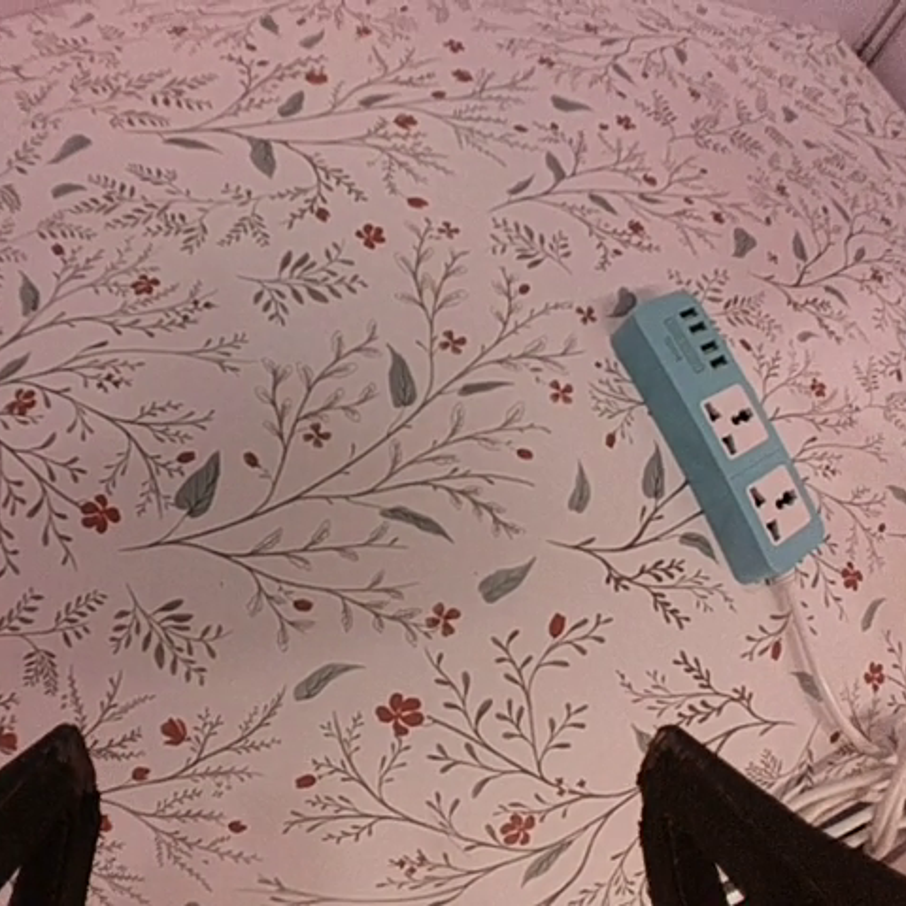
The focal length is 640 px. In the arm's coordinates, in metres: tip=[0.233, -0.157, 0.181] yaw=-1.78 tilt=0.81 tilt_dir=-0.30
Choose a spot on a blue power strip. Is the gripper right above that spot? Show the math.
Blue power strip: pixel (701, 401)
Going straight down, the gripper lands at: (326, 719)
Error right in the image ~ 0.185 m
Error up in the image ~ 0.145 m
Image right, in the arm's axes = (cos(yaw), sin(yaw)) = (cos(-1.78), sin(-1.78)) = (-0.208, -0.978)
Image up, in the arm's axes = (-sin(yaw), cos(yaw)) = (0.978, -0.208)
Move = error right * image right + error up * image up = 0.185 * (-0.208, -0.978) + 0.145 * (0.978, -0.208) = (0.103, -0.211) m
Target = tip + move = (0.233, -0.157) + (0.103, -0.211) = (0.336, -0.368) m
Distance to move = sqrt(0.103**2 + (-0.211)**2) = 0.235 m
Lined up (within 0.02 m)? 0.235 >= 0.02, so no
